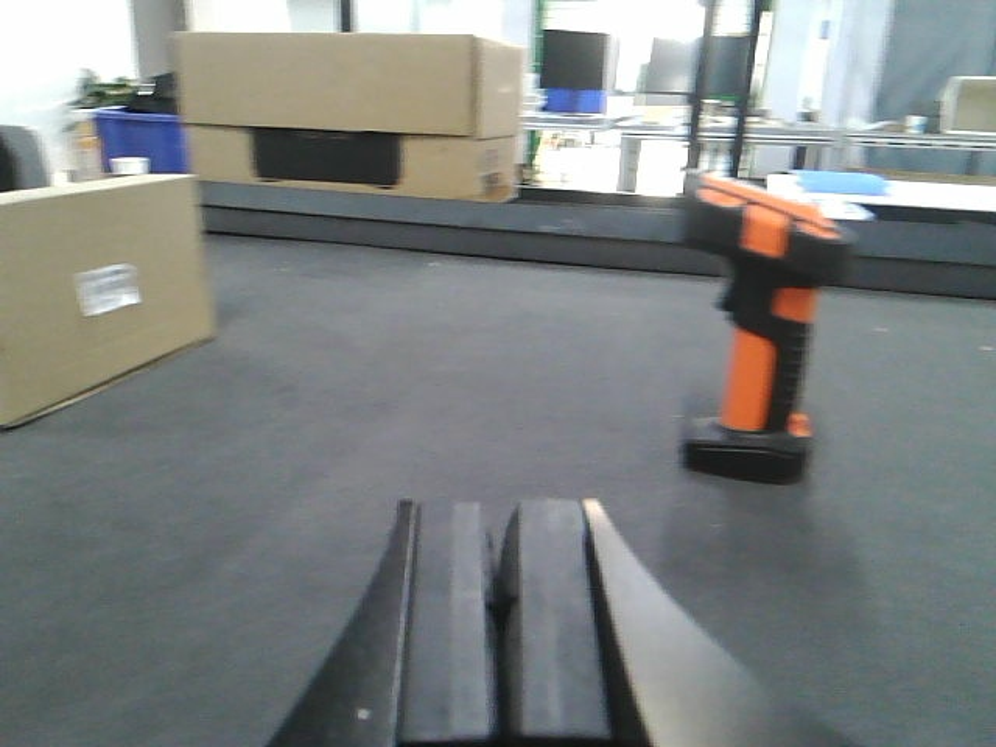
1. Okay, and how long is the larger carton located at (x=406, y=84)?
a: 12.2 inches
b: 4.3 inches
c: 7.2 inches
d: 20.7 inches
d
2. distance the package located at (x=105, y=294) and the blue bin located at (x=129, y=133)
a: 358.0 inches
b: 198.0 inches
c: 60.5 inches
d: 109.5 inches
c
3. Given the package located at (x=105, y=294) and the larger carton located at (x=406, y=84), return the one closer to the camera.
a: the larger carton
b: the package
b
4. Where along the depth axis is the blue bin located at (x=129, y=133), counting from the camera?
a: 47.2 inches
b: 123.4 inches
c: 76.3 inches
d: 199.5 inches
c
